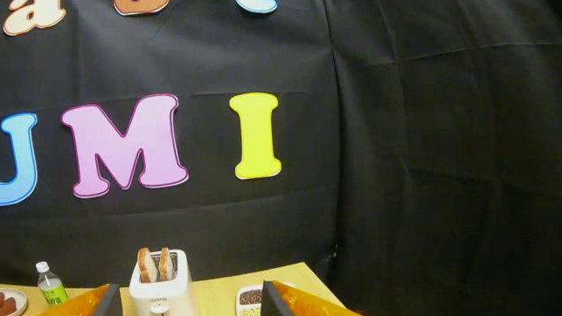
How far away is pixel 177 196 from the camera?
0.767m

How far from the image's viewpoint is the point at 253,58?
0.877 metres

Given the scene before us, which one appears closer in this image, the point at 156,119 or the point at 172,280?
the point at 172,280

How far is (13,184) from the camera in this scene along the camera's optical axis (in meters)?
0.544

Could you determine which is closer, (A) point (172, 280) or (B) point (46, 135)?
(A) point (172, 280)

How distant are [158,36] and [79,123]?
389 mm

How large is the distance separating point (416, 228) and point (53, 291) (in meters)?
1.018

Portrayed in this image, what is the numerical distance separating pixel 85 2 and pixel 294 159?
3.006ft

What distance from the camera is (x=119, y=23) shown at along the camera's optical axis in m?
0.686

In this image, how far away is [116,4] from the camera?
68.2 cm

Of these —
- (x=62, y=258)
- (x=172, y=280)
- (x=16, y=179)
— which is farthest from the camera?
(x=62, y=258)

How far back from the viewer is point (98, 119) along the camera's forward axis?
0.656 metres

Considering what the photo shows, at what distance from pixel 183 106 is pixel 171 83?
9.0 cm

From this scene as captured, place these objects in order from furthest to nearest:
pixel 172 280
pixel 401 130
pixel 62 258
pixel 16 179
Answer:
1. pixel 401 130
2. pixel 62 258
3. pixel 16 179
4. pixel 172 280

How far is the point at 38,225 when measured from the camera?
0.579 meters

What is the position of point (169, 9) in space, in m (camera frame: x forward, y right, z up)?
(0.758, -0.314, 0.563)

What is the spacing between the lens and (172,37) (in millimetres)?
762

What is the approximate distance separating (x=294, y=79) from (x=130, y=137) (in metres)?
0.571

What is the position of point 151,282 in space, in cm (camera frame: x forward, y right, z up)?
(47.6, -24.2, -28.8)

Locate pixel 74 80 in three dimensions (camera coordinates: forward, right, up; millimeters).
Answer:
(629, -560, 271)

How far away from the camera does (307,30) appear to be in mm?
970

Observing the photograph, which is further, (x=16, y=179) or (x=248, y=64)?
(x=248, y=64)

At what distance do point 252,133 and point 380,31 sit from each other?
62.1 centimetres
